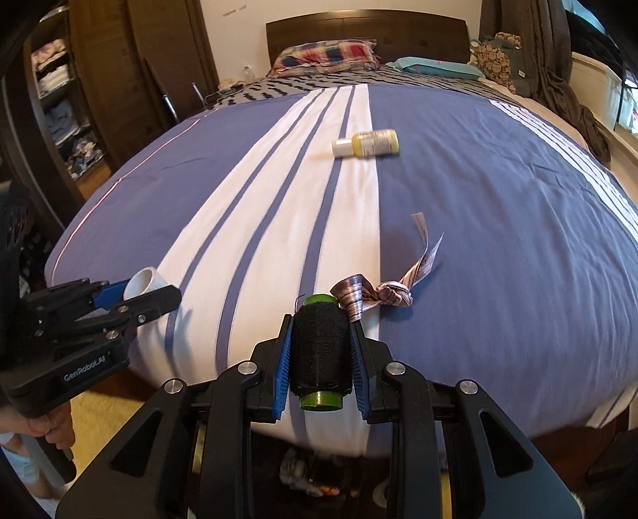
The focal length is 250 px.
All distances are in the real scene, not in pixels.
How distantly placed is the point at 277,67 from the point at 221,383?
165.7cm

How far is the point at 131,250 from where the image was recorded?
0.765 ft

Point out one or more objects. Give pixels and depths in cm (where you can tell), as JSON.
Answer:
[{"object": "white cap", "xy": [342, 148], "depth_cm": 27.4}, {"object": "knotted striped ribbon", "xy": [393, 295], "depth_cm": 12.4}, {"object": "dark wardrobe", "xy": [80, 100]}, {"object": "green core", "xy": [319, 353], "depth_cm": 9.3}, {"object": "bed", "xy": [339, 426], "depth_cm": 11.1}]

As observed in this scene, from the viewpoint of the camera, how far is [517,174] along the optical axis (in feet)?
0.73

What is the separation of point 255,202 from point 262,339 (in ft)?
0.50

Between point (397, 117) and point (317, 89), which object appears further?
point (317, 89)

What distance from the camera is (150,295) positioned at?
0.13 meters

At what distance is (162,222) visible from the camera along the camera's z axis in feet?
0.85

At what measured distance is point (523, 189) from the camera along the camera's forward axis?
19.6 centimetres

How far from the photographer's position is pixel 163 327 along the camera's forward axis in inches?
6.39

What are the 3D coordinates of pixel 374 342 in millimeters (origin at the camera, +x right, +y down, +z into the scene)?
(22, 31, 92)

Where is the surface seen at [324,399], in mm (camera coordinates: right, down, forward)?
(2, 50, 81)

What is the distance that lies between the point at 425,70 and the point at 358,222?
1.41m

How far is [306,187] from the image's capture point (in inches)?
9.71

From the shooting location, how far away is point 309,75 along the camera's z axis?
113.0 cm

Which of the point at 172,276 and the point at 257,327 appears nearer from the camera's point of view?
the point at 257,327

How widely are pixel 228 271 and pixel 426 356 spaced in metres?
0.15
